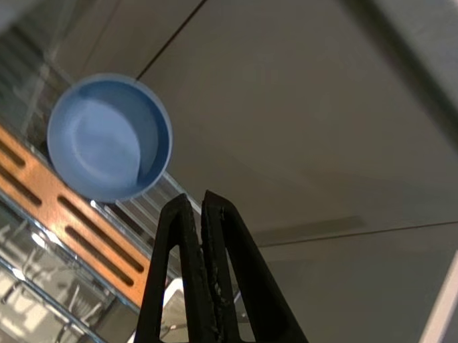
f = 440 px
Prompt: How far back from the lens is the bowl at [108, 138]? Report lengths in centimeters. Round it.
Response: About 44 centimeters.

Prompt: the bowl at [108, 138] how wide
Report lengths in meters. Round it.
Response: About 0.12 meters.

